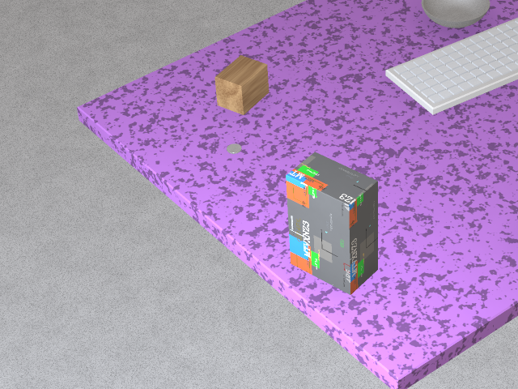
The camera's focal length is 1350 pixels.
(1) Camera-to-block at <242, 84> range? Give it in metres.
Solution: 2.10 m
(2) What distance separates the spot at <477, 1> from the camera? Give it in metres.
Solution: 2.32 m
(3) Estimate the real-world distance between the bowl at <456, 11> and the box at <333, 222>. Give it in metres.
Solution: 0.71 m
